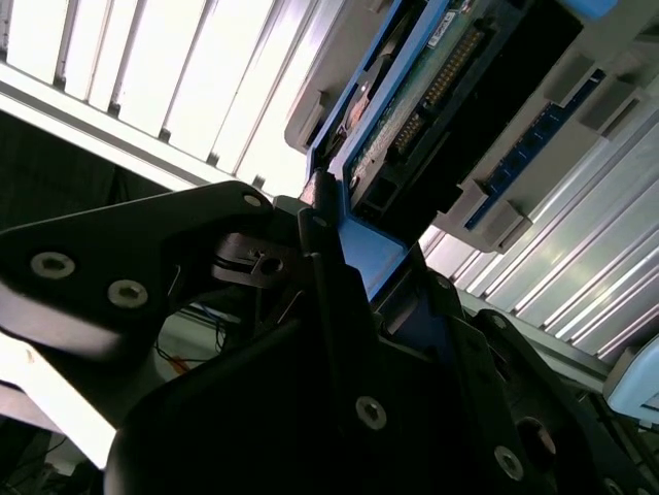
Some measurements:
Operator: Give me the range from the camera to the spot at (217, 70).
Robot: 28.8 centimeters
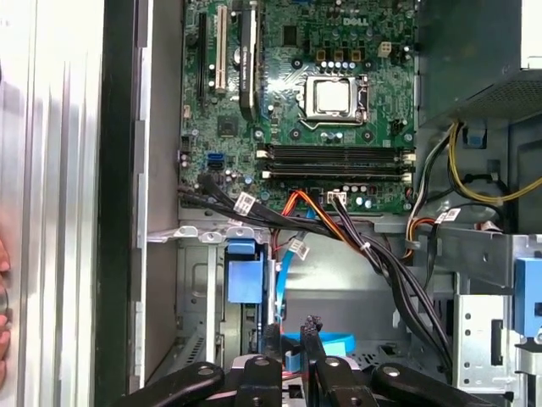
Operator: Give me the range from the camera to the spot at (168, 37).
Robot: 30.3 centimeters
